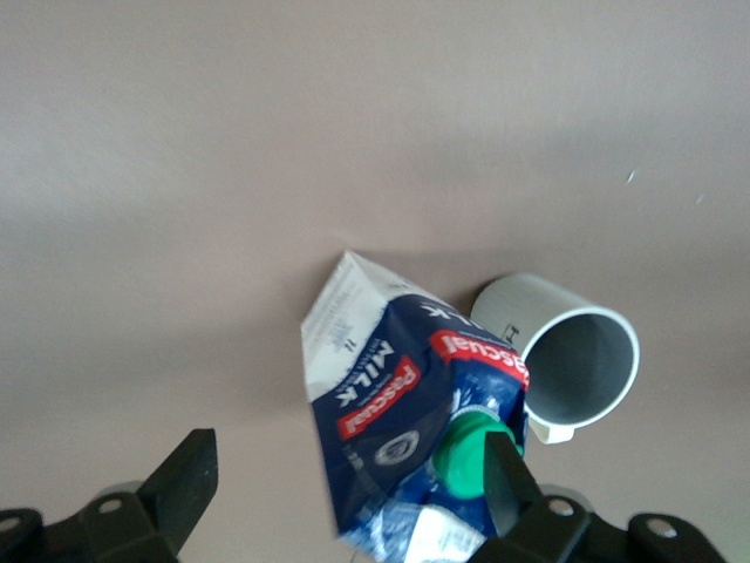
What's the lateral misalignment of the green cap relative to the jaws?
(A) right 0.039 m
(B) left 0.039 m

A

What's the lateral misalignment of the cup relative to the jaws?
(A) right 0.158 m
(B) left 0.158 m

A

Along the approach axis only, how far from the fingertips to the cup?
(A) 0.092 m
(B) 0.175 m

B

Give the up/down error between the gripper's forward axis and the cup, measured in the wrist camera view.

up 0.003 m

